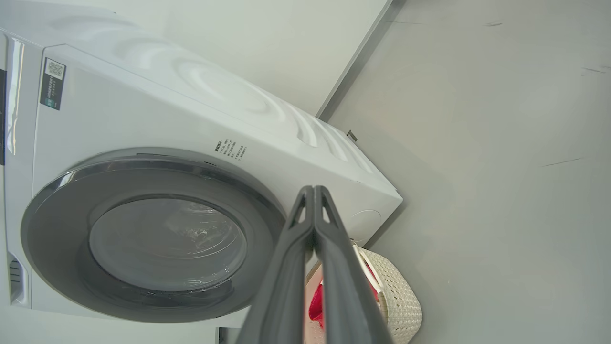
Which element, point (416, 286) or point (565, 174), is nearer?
point (565, 174)

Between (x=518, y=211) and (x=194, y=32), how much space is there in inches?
37.16

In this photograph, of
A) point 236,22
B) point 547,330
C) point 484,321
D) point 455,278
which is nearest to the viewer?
point 547,330

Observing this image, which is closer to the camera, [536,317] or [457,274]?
[536,317]

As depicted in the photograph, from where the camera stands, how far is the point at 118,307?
1.488 ft

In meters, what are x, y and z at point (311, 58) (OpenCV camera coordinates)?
(0.028, -0.417, 0.855)

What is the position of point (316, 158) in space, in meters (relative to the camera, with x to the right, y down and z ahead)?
(0.022, -0.024, 0.409)

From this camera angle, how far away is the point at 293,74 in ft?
2.884

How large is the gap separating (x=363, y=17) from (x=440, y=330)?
90.6cm

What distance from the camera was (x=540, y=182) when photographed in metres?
0.369

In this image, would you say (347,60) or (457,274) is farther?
(347,60)

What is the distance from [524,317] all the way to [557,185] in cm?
20.6

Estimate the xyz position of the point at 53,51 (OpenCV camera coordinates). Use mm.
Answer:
(-262, -127, 230)

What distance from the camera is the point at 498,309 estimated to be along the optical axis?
1.153 feet

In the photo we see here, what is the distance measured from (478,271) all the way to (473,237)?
0.059m

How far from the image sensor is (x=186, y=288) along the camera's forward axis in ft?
1.742

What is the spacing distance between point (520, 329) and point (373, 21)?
907 mm

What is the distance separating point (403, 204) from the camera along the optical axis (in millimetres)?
566

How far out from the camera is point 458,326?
0.387m

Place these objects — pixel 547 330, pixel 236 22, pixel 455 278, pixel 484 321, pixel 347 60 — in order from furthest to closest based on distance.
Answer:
pixel 347 60 → pixel 236 22 → pixel 455 278 → pixel 484 321 → pixel 547 330

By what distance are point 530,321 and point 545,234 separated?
128 mm

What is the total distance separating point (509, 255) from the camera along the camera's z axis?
0.367 meters

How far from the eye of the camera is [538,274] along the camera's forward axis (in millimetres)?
326
